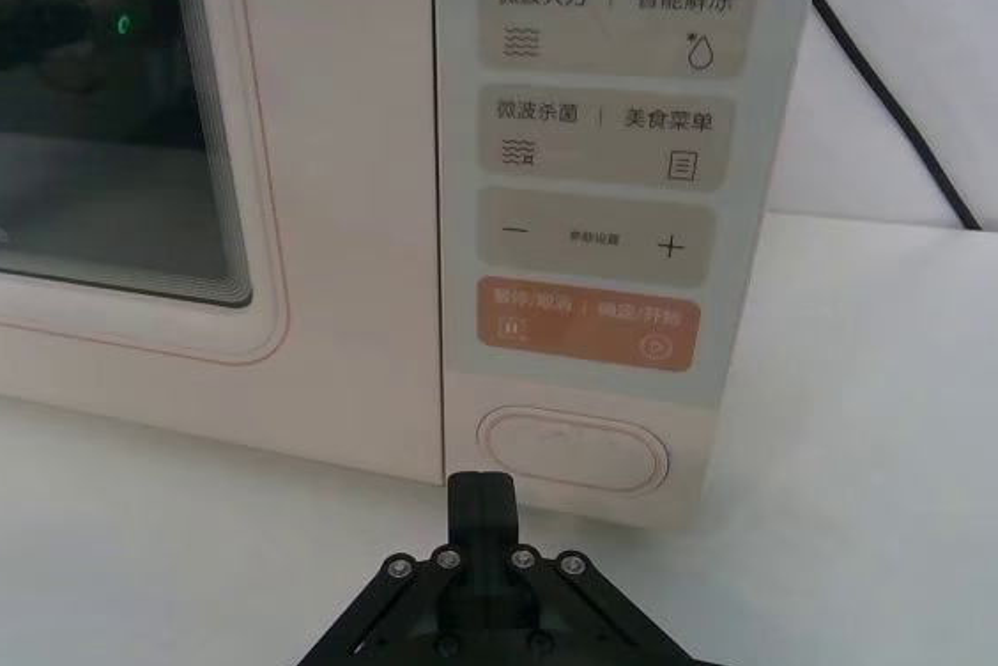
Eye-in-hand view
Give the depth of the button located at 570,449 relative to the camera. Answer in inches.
About 8 inches.
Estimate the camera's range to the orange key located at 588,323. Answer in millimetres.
About 189 millimetres.
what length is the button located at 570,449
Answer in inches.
About 2 inches.
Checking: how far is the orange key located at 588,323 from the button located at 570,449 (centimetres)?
About 5 centimetres.
